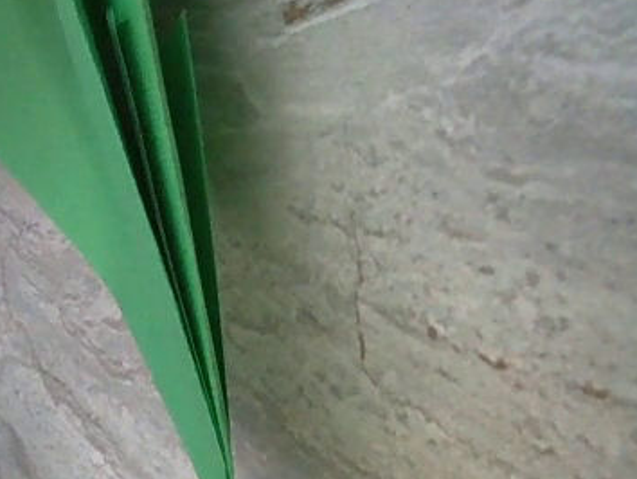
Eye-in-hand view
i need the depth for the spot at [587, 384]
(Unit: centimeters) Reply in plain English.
Measured from the camera, the spot at [587, 384] is 7.5 centimeters away.
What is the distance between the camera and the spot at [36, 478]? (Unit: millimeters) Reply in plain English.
The distance from the camera to the spot at [36, 478] is 190 millimeters.
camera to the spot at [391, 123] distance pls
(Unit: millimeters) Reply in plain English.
Along the camera's viewing axis, the spot at [391, 123] is 82 millimeters out.
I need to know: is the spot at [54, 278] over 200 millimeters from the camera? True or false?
false
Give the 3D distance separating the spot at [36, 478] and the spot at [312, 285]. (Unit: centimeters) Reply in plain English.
In the real scene, the spot at [36, 478] and the spot at [312, 285] are separated by 13.7 centimeters, point to point.
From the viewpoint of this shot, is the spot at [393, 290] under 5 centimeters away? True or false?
false
